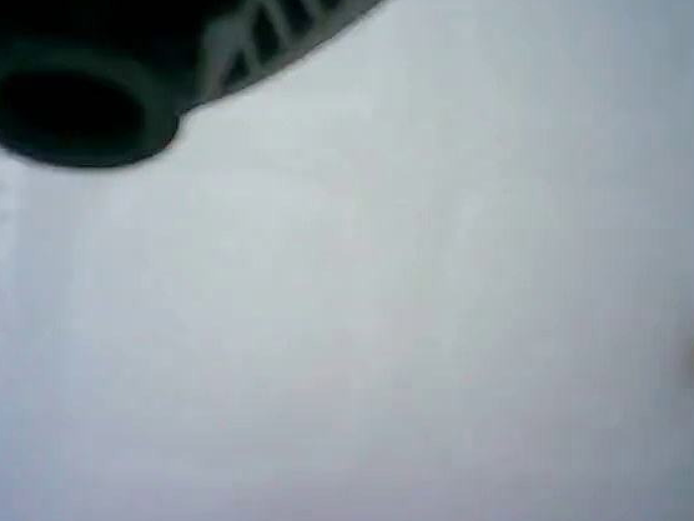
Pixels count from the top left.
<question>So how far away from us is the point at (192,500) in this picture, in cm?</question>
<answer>About 25.1 centimetres.</answer>
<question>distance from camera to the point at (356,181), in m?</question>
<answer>Approximately 0.238 metres.</answer>
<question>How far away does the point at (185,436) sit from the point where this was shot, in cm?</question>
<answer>I'd say 24.8 centimetres.</answer>
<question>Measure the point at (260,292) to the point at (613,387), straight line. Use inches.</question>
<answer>I get 6.3 inches.</answer>
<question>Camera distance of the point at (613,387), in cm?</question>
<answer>Depth: 25.3 centimetres.</answer>
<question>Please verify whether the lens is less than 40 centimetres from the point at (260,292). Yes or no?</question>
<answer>Yes.</answer>
